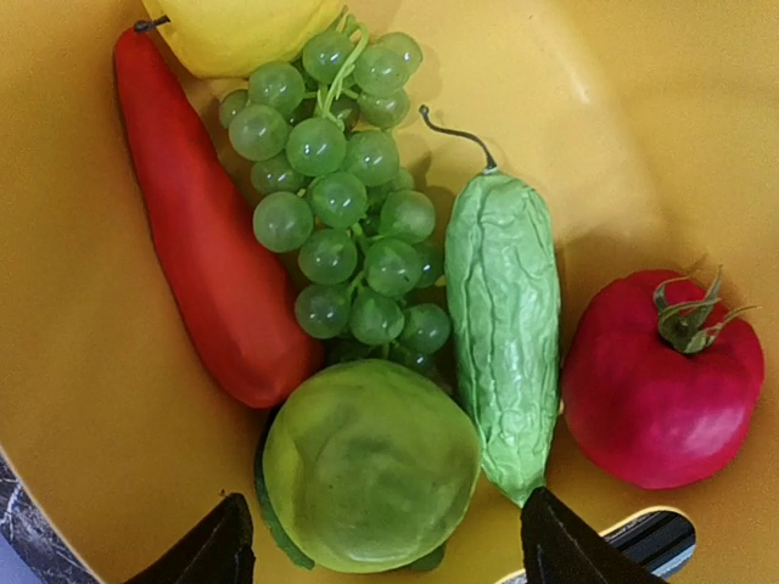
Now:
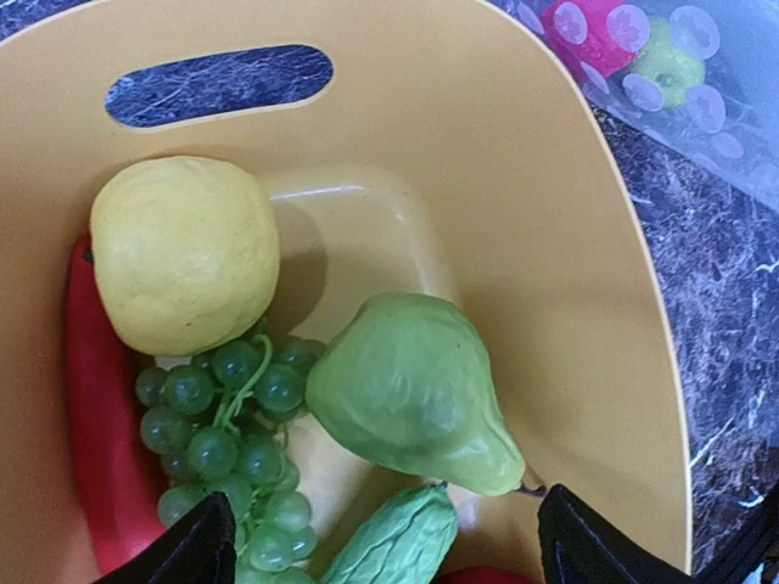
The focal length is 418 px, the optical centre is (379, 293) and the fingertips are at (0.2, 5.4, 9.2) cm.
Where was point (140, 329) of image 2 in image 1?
[217, 41]
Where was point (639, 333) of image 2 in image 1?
out of view
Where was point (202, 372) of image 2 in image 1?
[291, 70]
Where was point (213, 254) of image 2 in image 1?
out of view
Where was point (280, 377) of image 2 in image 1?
[380, 55]
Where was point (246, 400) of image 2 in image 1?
[345, 87]
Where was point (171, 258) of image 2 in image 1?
out of view
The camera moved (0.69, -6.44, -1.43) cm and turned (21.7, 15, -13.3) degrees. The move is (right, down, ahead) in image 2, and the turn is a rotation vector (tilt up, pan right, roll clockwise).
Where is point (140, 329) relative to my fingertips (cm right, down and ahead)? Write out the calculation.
Match in image 1: (217, 41)
Lens distortion: too large to triangulate
Depth ≈ 12.0 cm
Right of the camera ≈ -7.7 cm
Down from the camera ≈ 1.1 cm
From the fingertips = (right, down, depth) - fingertips = (-7.7, 1.1, 12.0) - (0.2, 5.4, 9.2) = (-7.9, -4.3, 2.8) cm
Between the fingers? no
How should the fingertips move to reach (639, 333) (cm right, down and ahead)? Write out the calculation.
Match in image 1: out of view, so can't triangulate
Depth ≈ 10.3 cm
Right of the camera ≈ 7.4 cm
Down from the camera ≈ 1.2 cm
From the fingertips = (right, down, depth) - fingertips = (7.4, 1.2, 10.3) - (0.2, 5.4, 9.2) = (7.2, -4.2, 1.1) cm
Between the fingers? no
